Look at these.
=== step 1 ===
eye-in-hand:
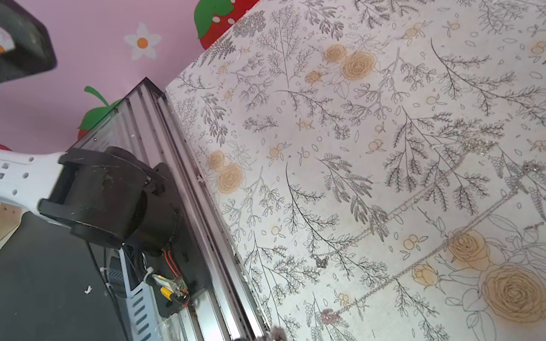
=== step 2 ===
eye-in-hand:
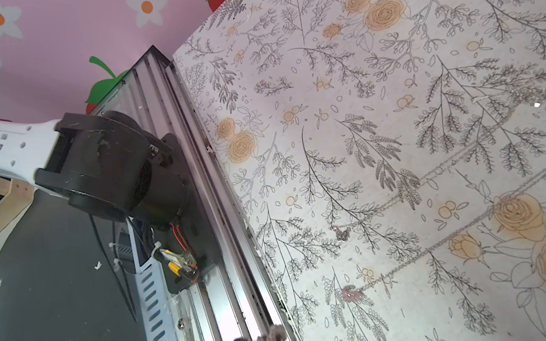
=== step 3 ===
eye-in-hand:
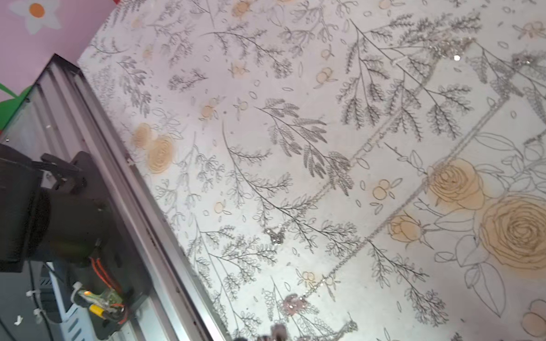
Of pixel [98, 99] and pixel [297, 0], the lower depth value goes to pixel [297, 0].
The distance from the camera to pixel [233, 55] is 311 millimetres.
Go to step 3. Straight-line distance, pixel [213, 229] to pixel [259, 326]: 82 millimetres.
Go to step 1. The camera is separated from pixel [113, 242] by 302 millimetres.
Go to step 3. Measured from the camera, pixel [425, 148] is 211 millimetres away.
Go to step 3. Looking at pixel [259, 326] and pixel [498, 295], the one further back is pixel [259, 326].
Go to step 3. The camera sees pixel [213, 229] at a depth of 263 millimetres.
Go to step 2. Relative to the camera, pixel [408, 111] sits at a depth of 290 millimetres.
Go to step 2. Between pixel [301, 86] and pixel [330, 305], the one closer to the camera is pixel [330, 305].
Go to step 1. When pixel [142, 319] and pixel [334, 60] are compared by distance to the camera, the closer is pixel [142, 319].
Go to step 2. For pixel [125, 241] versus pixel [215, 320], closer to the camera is pixel [215, 320].
